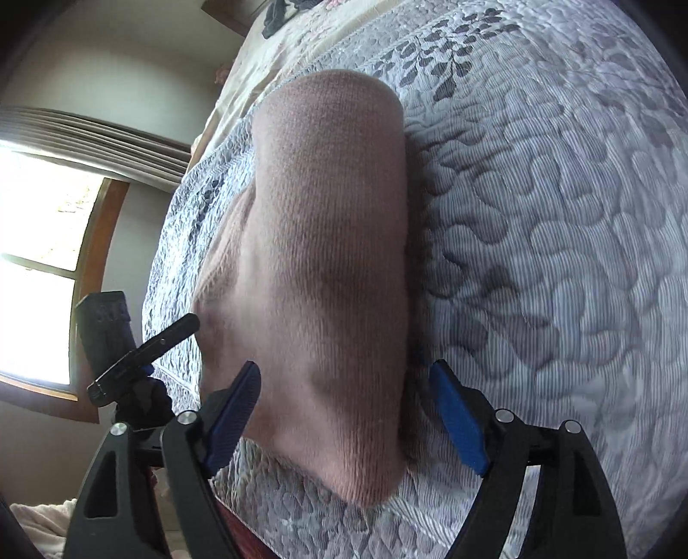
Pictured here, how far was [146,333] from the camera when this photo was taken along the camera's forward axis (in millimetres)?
679

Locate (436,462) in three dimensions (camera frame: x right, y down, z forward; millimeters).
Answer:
(50, 92, 115)

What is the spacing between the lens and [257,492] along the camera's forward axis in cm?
22.9

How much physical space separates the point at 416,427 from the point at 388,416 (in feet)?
0.101

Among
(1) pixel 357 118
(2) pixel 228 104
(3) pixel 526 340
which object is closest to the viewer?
(3) pixel 526 340

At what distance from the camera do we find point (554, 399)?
8.0 centimetres

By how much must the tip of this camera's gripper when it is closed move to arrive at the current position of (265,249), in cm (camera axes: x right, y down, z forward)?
(-4.3, -5.9, 0.4)

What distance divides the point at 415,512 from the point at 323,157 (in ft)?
0.696

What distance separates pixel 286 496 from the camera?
19.9 cm

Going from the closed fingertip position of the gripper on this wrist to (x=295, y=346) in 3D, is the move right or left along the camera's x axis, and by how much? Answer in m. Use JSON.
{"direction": "left", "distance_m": 0.025}

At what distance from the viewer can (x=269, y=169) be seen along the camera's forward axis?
0.138m

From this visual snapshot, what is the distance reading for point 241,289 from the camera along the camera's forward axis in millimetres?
198

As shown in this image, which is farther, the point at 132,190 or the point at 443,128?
the point at 132,190

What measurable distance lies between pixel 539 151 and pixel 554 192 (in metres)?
0.027

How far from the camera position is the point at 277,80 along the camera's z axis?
45.0 centimetres

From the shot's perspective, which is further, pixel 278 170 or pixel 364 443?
pixel 278 170

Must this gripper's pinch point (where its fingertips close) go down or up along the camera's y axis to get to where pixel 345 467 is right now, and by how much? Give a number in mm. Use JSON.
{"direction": "down", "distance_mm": 54}

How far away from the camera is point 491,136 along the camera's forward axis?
11.6 centimetres

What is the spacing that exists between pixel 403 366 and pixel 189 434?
0.098 metres

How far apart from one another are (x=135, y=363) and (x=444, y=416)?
26.9cm

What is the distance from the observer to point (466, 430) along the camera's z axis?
7.4 centimetres

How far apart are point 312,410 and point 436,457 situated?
7.3cm

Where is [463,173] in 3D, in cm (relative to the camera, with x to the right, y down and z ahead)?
(6.8, -6.9, 12.9)

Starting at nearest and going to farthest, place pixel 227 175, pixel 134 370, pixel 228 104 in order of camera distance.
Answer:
pixel 134 370 < pixel 227 175 < pixel 228 104

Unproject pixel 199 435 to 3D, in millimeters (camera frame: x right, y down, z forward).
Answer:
(-46, 46, 66)

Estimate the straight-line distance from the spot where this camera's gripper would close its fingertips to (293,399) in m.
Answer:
0.041

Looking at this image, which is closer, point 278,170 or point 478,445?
point 478,445
